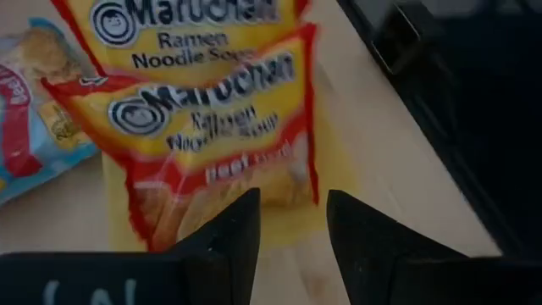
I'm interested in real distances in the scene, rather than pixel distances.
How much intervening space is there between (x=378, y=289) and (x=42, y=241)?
218 mm

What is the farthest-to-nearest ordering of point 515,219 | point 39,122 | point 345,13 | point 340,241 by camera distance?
point 345,13 > point 515,219 > point 39,122 > point 340,241

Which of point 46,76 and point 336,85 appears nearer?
point 46,76

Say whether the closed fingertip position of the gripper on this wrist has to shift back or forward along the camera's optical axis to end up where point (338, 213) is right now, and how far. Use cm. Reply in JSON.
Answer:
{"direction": "back", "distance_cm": 2.0}

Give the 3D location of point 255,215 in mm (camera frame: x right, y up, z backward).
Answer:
(-6, -19, -87)

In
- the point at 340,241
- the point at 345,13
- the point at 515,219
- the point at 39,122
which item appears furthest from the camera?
the point at 345,13

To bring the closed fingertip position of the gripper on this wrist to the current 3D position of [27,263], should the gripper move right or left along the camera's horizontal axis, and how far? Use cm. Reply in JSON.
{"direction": "left", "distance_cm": 4.1}

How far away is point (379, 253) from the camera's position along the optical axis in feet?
0.214

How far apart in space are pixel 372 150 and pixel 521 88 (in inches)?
7.22

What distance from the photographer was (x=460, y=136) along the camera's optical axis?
0.247 metres

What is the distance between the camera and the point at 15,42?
205mm

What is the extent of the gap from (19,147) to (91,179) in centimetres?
4.6

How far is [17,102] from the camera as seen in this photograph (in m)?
0.183

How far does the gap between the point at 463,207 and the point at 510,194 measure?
4.7 centimetres

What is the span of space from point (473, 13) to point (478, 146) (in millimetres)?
174

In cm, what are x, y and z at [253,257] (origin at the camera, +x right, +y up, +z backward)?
(-0.6, -3.3, -8.8)

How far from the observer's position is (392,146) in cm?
23.9

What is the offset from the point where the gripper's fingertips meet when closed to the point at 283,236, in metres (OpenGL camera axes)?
(-0.003, -0.041, -0.092)

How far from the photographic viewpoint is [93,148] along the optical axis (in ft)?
0.612

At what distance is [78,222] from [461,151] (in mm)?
313

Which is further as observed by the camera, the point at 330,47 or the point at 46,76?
the point at 330,47

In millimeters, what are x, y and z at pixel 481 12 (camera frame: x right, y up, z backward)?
(240, 165, -312)

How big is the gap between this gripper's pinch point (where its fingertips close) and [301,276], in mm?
106

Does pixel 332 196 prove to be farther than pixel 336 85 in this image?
No

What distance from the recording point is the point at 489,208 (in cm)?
22.4

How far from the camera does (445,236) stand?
21.2cm

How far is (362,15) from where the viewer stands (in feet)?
0.941
